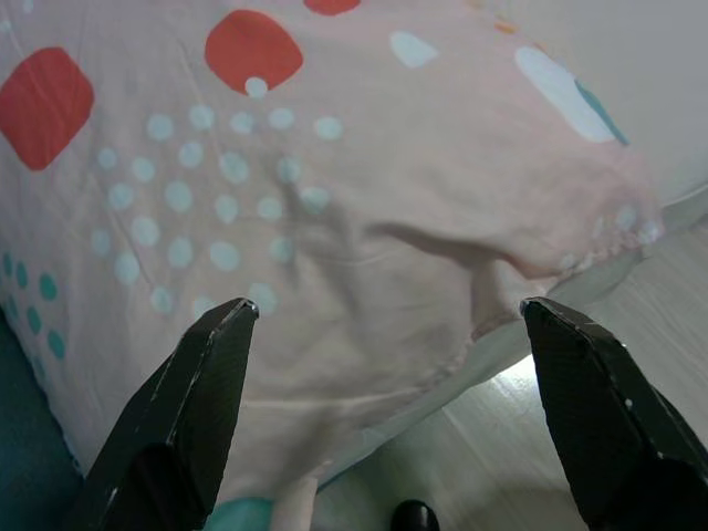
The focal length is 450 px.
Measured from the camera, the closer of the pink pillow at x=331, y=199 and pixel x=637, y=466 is pixel x=637, y=466.
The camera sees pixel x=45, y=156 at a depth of 21 centimeters.
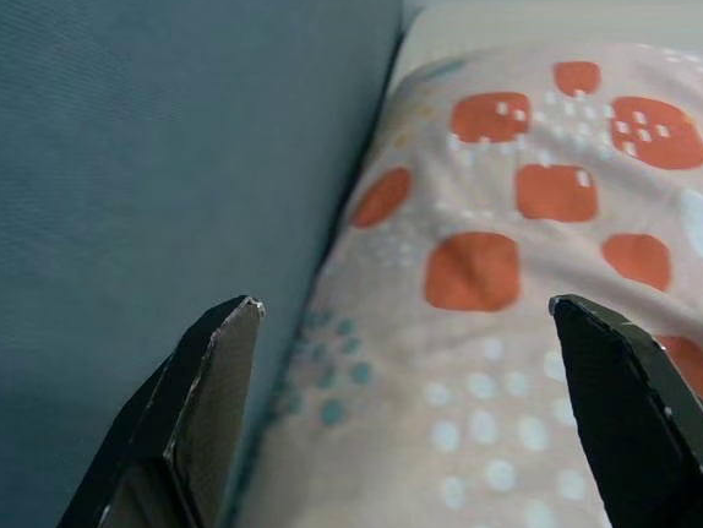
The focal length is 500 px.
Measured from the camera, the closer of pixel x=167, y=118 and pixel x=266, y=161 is pixel x=167, y=118.
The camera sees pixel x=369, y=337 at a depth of 29 centimeters.
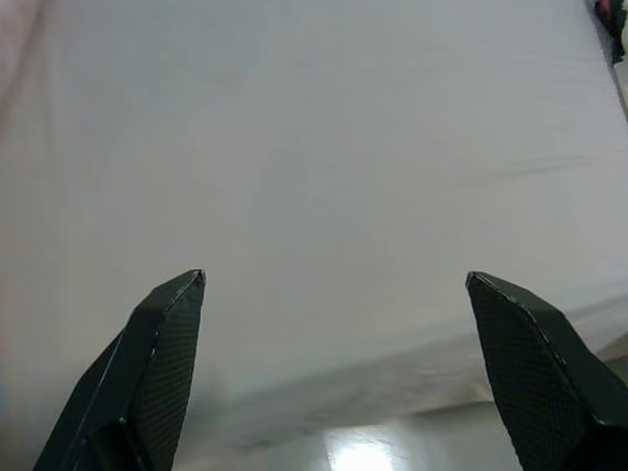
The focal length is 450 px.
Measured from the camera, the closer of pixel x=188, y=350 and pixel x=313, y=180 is pixel x=188, y=350.
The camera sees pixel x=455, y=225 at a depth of 42 centimeters.
